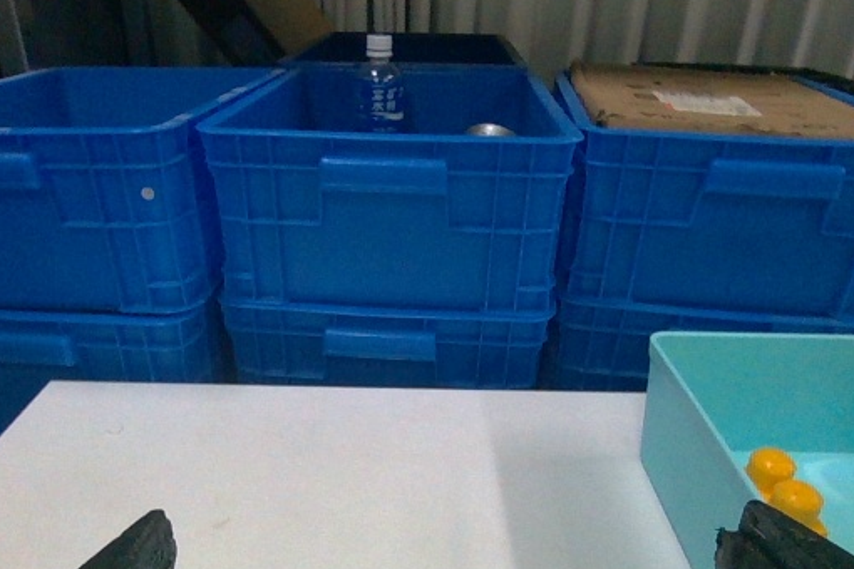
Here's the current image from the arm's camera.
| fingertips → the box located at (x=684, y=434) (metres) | 0.356 |
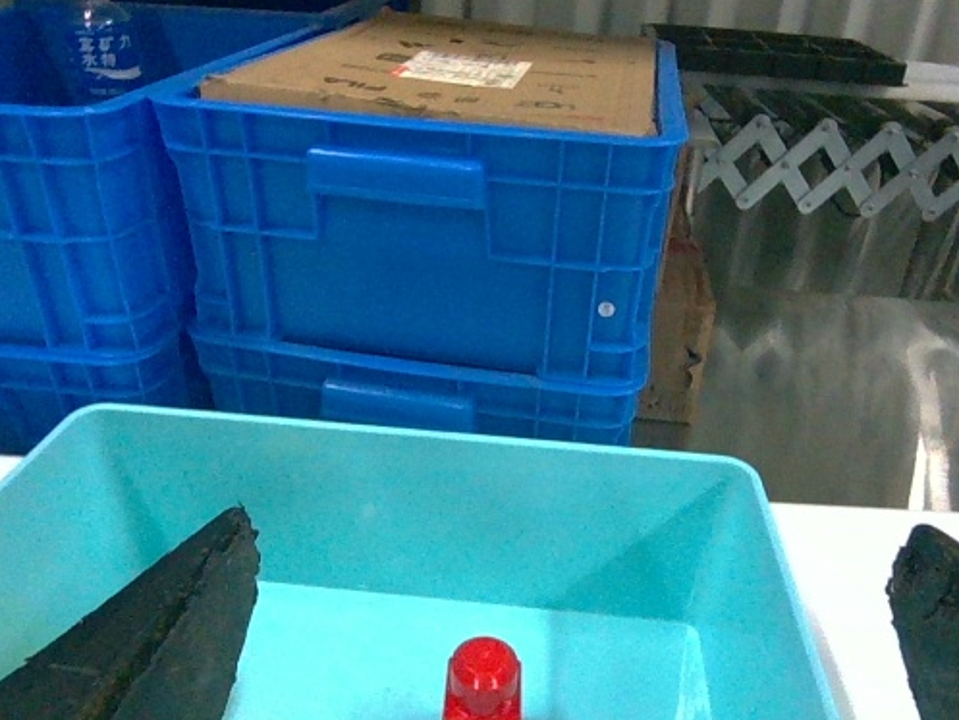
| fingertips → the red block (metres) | 0.225 |
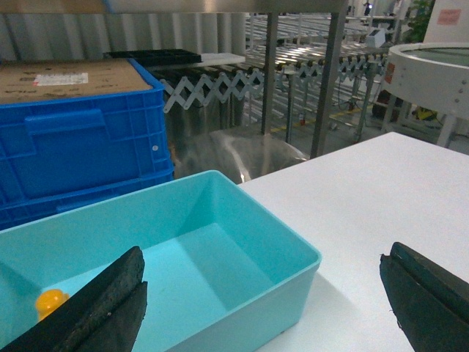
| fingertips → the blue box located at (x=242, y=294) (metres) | 0.305 |
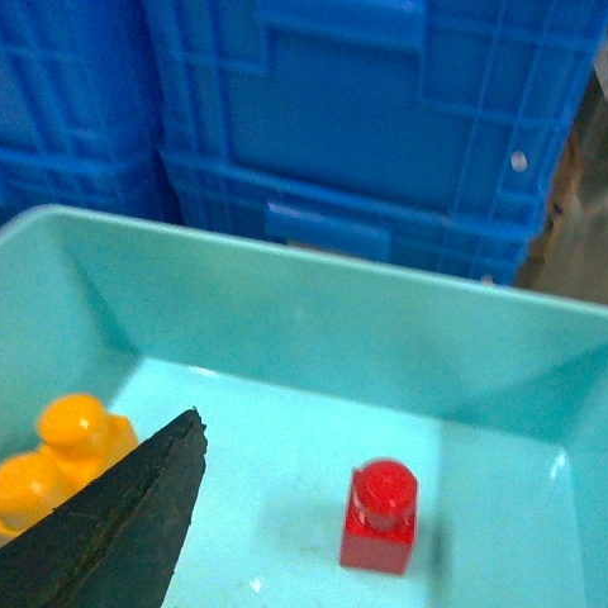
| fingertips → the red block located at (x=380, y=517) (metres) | 0.118 |
